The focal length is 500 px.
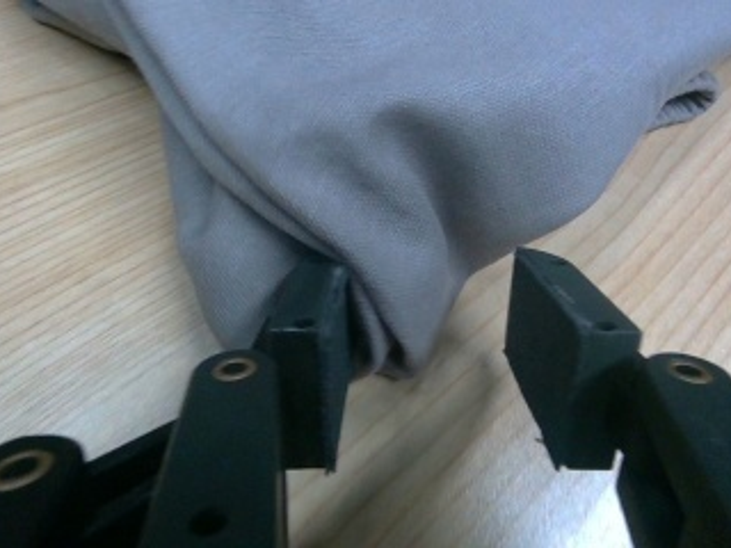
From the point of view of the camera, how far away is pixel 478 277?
0.404 ft

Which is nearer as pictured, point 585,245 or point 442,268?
point 442,268

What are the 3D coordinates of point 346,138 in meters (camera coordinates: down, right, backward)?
(-0.023, -0.003, -0.082)

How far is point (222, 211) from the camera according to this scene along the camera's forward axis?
0.09 metres

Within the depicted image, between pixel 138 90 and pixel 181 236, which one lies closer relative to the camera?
pixel 181 236

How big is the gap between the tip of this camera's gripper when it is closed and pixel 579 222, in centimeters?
5.5

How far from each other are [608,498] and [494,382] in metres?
0.03

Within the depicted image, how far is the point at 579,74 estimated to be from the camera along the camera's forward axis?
8.9 cm

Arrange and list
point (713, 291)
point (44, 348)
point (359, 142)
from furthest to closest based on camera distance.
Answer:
point (713, 291), point (44, 348), point (359, 142)

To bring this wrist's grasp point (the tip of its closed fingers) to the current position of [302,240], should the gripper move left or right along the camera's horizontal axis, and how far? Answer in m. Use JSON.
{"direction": "left", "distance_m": 0.025}

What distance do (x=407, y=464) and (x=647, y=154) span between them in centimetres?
12.4

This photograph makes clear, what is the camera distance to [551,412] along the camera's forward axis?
7.8 centimetres

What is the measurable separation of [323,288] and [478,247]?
3.4 centimetres

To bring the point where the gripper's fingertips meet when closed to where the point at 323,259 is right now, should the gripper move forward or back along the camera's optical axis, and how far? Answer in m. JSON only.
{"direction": "back", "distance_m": 0.024}

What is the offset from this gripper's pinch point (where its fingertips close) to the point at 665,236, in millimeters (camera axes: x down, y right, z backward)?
(-18, 71, -24)

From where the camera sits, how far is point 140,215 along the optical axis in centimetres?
12.3

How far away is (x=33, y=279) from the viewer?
0.11 meters

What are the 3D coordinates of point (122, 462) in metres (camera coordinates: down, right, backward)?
(0.024, -0.031, -0.063)

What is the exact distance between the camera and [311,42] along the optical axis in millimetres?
95

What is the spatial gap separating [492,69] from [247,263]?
55 mm

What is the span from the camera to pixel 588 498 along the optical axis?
9.9 cm

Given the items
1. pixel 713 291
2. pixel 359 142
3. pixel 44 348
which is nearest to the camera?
pixel 359 142

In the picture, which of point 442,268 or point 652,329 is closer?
point 442,268

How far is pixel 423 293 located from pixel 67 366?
0.07 m

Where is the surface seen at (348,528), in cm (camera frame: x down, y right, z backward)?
(4.8, -0.3, -9.3)

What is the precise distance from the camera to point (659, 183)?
0.15m
